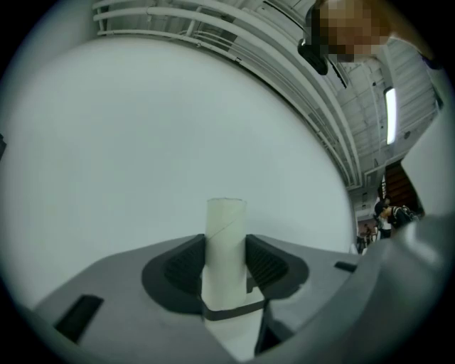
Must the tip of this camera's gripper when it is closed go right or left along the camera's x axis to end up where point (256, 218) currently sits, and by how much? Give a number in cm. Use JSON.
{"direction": "right", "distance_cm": 7.3}

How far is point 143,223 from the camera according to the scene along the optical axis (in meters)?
0.169

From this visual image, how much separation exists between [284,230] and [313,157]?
32.81 inches

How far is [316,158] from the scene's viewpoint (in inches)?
34.32

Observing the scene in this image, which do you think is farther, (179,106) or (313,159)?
(313,159)

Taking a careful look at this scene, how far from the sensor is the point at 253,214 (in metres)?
0.296

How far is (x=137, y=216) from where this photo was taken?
0.167 meters

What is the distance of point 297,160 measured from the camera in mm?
583

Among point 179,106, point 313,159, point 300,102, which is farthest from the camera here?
point 300,102

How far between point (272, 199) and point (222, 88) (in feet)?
1.971

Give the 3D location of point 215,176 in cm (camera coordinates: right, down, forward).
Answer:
(-3.4, -1.4, 28.0)

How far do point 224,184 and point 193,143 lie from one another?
0.467 ft

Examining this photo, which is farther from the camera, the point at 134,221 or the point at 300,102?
the point at 300,102

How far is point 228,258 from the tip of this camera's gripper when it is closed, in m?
0.029

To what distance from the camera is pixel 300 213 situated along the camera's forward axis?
415 millimetres

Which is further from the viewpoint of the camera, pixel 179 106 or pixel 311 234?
pixel 311 234

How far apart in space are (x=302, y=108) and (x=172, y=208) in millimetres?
1779

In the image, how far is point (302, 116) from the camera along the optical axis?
125.5cm

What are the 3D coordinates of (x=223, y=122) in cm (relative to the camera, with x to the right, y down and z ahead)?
(-1.9, -21.8, 36.8)

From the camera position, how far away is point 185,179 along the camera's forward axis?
23.9 cm

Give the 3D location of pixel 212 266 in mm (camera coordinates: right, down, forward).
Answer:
(-16, 89, 95)

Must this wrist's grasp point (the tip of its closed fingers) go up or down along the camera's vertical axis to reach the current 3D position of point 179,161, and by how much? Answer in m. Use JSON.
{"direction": "up", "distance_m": 0.101}

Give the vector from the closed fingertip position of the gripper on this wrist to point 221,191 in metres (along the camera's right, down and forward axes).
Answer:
(-0.025, -0.027, 0.163)

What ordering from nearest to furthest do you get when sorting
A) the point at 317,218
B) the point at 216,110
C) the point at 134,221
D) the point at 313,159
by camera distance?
the point at 134,221
the point at 216,110
the point at 317,218
the point at 313,159

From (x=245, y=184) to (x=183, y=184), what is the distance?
0.573 ft

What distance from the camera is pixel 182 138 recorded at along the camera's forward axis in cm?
26.9

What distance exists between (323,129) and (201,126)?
199.4 centimetres
